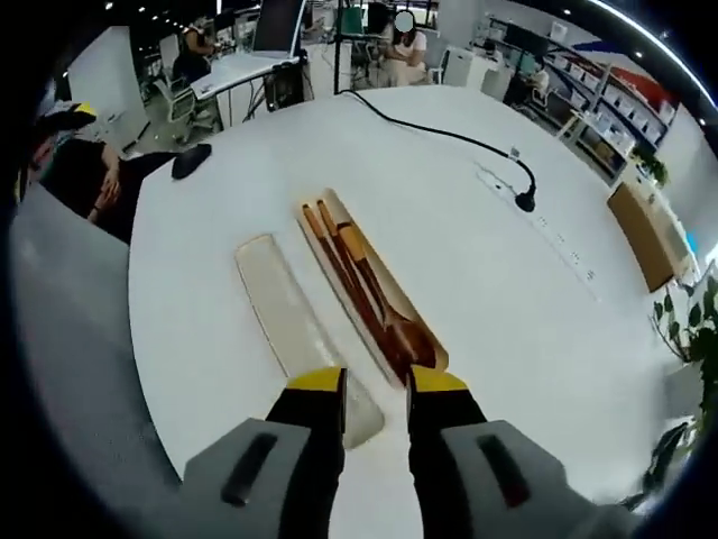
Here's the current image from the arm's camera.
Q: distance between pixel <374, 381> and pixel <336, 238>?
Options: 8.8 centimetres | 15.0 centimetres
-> 15.0 centimetres
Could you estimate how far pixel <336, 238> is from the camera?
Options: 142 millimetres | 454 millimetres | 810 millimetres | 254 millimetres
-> 254 millimetres
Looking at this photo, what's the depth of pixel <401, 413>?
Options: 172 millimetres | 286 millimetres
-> 172 millimetres
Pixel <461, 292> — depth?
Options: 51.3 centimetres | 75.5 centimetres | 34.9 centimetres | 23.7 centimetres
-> 23.7 centimetres
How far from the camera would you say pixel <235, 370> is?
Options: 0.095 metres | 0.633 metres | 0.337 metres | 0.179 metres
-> 0.179 metres
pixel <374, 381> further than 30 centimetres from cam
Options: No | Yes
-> No
